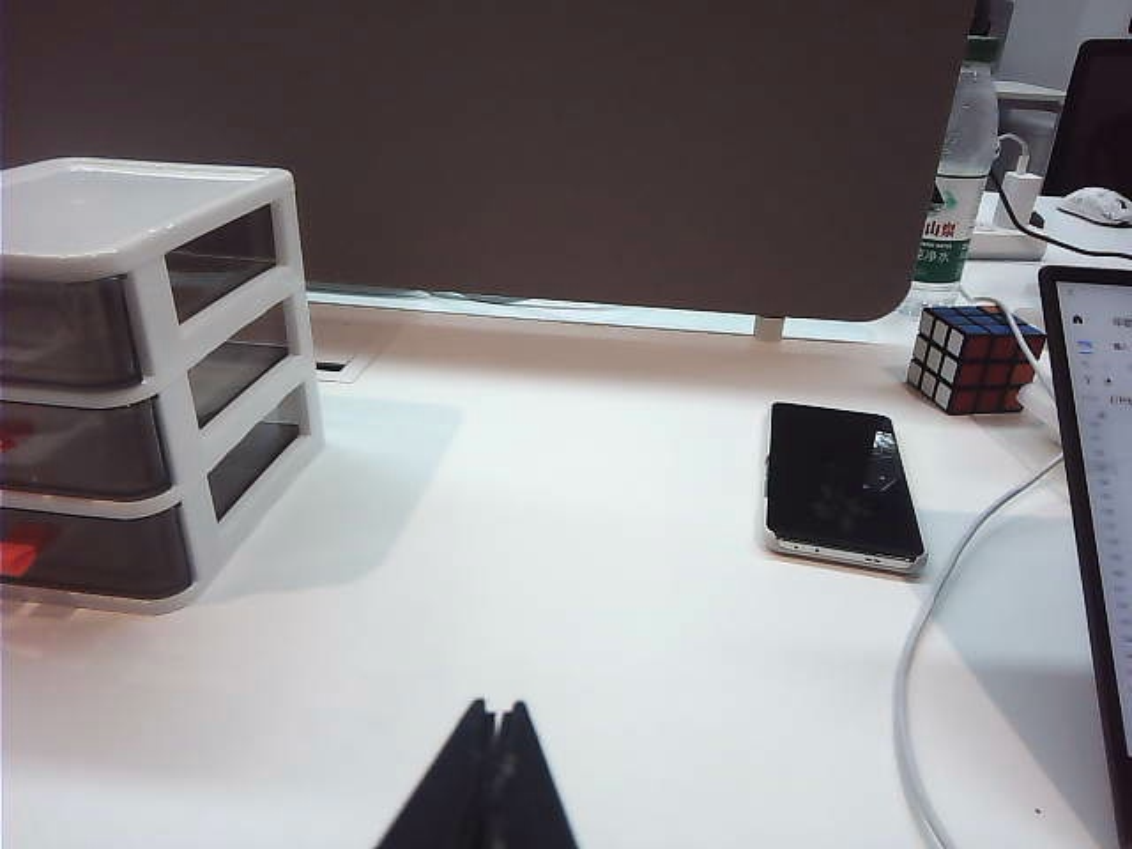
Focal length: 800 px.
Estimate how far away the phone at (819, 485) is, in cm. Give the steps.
Real size ≈ 7.7 cm
Edge pixels: (767, 479), (911, 497)
Size in pixels = √((911 - 767)² + (497 - 479)²) = 145 px
Distance = focal length × real size / size in pixels = 800 × 7.7 / 145 = 42.5 cm
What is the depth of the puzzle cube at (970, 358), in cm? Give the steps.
Real size ≈ 7.8 cm
Edge pixels: (970, 305), (970, 414)
Size in pixels = 414 - 305 = 109 px
Distance = focal length × real size / size in pixels = 800 × 7.8 / 109 = 57.2 cm
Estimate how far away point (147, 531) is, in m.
0.336
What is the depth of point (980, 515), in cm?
44.4
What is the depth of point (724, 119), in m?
0.571
